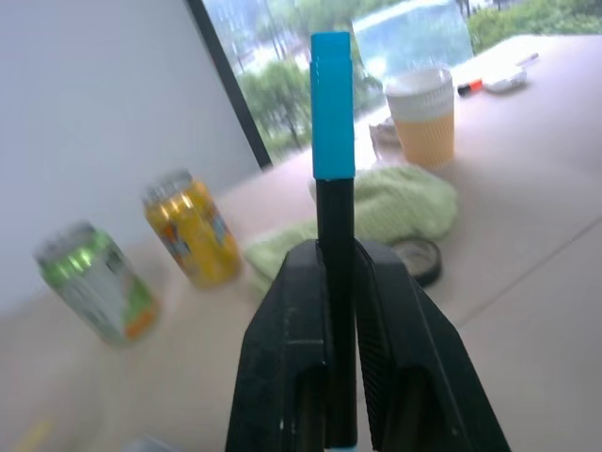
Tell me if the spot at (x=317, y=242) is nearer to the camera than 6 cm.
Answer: No.
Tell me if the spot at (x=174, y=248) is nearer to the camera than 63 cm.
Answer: Yes.
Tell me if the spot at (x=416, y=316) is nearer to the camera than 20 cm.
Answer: Yes.
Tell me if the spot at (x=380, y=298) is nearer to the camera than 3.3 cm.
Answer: No.
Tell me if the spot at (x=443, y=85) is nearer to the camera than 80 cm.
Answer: Yes.
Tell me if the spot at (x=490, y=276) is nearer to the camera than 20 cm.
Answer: No.
